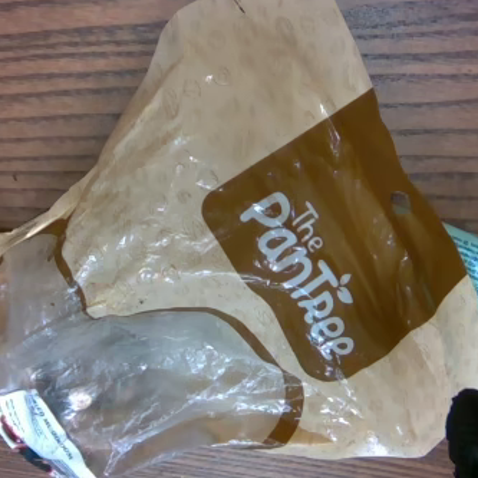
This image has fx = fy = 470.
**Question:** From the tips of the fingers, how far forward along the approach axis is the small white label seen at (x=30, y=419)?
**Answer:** 68 millimetres more.

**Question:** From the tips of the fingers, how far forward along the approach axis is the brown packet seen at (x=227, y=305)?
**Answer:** 47 millimetres more.

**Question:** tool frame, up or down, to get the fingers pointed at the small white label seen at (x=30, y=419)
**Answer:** Go down.

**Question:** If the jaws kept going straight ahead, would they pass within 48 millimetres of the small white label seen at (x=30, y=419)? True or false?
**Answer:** False.

